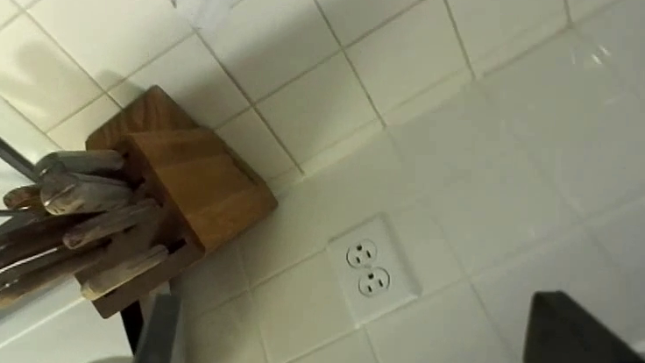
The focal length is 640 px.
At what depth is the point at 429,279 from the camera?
66.4 cm

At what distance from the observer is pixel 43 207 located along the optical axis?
0.421 meters

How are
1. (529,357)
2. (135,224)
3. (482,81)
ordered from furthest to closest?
(482,81), (135,224), (529,357)

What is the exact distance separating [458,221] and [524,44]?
22.9 cm

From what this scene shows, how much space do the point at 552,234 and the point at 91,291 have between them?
44.3 cm

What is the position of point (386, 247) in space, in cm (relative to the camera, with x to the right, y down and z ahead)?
(6.7, 7.2, 70.1)

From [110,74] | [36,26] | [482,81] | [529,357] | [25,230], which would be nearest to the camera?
[529,357]

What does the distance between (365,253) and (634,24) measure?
0.377 meters

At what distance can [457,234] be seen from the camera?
2.246 ft

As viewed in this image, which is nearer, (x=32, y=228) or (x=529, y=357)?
(x=529, y=357)

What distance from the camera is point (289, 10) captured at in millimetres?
653

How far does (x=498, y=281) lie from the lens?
0.637 m

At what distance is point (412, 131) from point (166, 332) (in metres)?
0.676

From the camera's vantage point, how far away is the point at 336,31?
2.249 feet

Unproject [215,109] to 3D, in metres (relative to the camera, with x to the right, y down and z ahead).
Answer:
(-0.118, -0.079, 0.704)

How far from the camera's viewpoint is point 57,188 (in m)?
0.389

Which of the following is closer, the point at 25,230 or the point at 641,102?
the point at 25,230

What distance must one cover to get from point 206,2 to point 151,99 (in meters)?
0.111

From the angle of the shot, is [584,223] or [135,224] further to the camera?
[584,223]

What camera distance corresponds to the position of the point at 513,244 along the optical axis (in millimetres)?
656

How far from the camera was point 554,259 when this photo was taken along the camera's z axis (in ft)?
2.071

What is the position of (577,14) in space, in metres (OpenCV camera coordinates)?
(0.276, -0.181, 0.771)

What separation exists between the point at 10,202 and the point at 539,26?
596 millimetres
